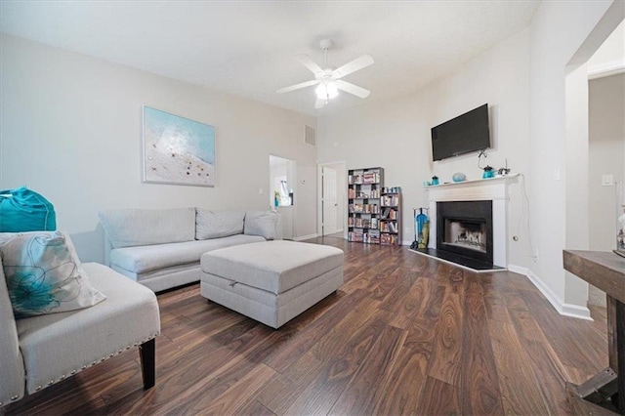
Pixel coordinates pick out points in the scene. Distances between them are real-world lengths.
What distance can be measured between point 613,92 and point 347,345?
3678 mm

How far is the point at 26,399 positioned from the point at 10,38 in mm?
3450

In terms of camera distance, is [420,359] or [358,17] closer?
[420,359]

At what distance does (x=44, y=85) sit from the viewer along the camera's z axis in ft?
8.17

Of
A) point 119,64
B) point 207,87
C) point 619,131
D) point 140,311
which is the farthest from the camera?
point 207,87

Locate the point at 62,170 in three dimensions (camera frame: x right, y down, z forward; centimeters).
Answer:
(-285, -43, 258)

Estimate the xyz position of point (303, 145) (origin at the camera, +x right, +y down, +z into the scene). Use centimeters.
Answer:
(-23, -153, 555)

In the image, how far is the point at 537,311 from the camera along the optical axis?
5.89 feet

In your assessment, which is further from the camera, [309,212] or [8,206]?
[309,212]

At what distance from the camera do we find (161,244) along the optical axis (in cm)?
274

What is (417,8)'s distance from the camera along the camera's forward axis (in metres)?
2.33

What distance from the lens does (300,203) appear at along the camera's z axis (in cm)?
544

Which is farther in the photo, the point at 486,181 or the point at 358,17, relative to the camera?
the point at 486,181

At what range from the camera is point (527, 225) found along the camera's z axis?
2715mm

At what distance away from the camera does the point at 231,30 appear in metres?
2.59

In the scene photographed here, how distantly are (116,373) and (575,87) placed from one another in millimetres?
3580

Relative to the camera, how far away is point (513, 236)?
2.88 m

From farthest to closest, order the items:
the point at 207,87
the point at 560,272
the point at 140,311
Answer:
1. the point at 207,87
2. the point at 560,272
3. the point at 140,311

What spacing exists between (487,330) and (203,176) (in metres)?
3.93

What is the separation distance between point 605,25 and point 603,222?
6.49 ft

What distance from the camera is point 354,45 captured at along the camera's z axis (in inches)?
114

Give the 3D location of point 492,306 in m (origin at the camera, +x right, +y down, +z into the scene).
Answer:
(1.50, 0.82, 1.88)

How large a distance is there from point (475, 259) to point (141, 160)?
4956mm
